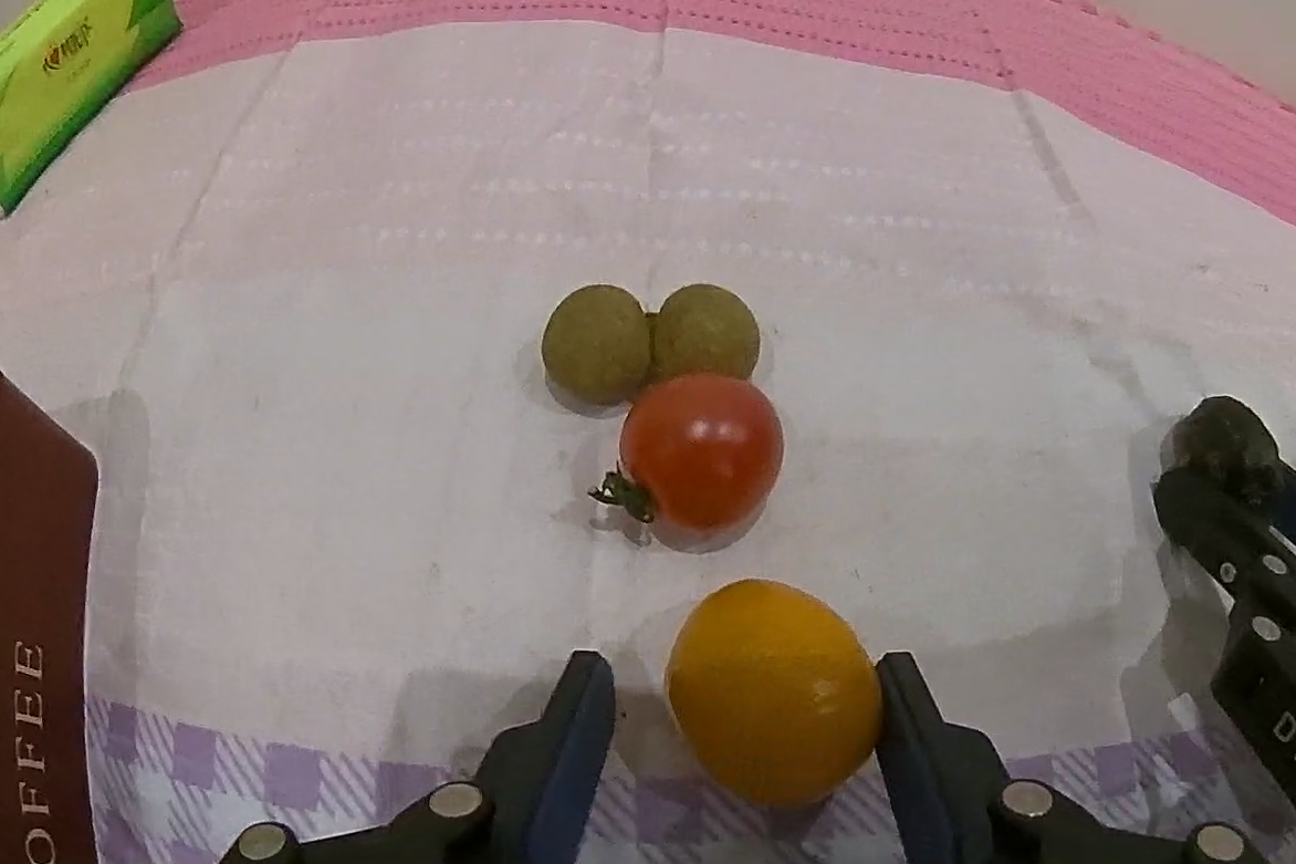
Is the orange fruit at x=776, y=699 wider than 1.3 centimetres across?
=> yes
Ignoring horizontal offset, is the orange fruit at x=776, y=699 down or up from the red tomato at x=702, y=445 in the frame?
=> down
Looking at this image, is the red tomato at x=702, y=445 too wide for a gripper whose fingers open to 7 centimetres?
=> no
